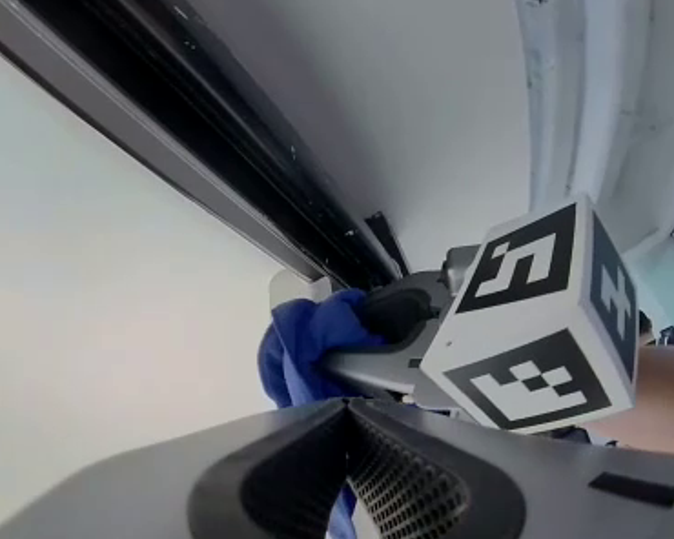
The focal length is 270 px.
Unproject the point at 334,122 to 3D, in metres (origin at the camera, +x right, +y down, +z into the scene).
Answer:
(-0.004, -0.165, 0.286)

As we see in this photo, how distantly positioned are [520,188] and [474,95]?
21.7 centimetres

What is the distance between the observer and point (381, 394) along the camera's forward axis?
169 millimetres

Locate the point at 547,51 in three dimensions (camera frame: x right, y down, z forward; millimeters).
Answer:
(428, -447, 384)

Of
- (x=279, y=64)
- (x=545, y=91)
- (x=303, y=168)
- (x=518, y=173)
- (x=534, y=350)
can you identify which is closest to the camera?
(x=534, y=350)

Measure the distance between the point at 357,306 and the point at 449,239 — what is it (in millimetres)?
347

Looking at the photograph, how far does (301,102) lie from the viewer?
26.2 cm

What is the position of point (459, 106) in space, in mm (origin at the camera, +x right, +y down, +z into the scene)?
(148, -198, 286)

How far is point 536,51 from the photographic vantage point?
0.397 metres

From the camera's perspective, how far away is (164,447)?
0.193 ft

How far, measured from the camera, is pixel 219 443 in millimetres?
64

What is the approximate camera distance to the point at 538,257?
0.303 ft

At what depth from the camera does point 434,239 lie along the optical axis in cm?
49.1

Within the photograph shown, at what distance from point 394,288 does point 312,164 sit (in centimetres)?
11.6

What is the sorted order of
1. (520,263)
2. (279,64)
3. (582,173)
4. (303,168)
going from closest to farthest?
1. (520,263)
2. (303,168)
3. (279,64)
4. (582,173)

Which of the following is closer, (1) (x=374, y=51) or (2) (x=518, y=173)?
(1) (x=374, y=51)

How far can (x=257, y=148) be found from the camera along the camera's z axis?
0.486 feet

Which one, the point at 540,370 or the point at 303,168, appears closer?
the point at 540,370

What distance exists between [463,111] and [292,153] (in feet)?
0.841

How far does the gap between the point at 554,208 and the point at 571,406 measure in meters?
0.085

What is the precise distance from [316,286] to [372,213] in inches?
6.00

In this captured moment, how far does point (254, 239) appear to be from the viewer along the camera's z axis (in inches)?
10.21

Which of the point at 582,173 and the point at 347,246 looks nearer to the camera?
the point at 347,246
